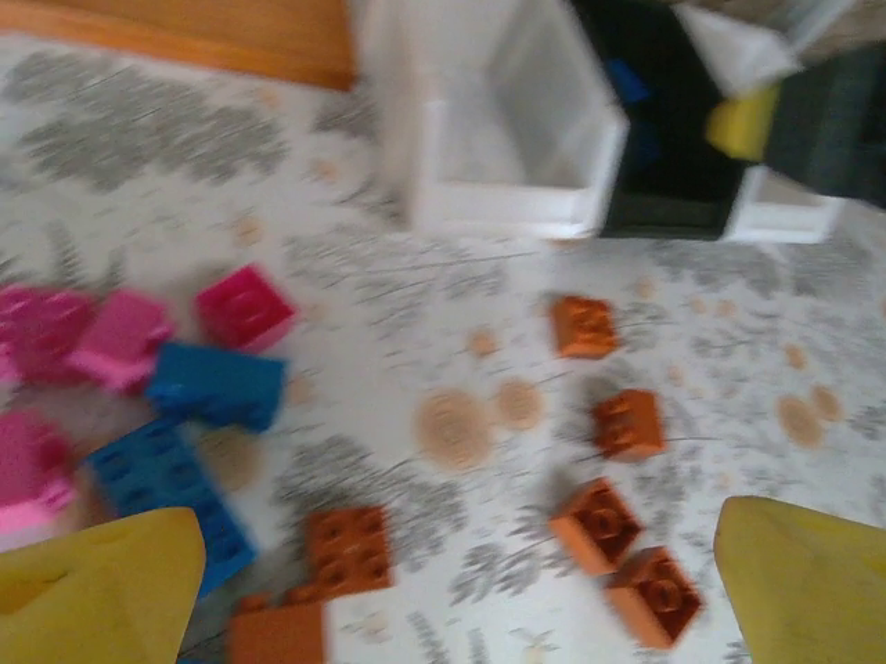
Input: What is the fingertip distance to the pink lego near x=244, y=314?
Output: 167 mm
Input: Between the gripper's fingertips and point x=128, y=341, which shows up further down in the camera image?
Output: the gripper's fingertips
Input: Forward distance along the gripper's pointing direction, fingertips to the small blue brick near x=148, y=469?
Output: 82 mm
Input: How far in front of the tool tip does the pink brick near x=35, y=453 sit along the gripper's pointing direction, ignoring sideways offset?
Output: 68 mm
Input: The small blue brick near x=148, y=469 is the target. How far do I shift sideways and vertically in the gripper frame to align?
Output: 109 mm left, 56 mm down
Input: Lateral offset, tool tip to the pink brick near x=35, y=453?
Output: 135 mm left
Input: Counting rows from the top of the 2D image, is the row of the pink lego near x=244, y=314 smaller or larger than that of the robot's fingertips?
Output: smaller
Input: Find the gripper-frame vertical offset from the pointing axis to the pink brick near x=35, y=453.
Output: 38 mm down
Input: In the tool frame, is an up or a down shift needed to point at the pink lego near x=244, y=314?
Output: down
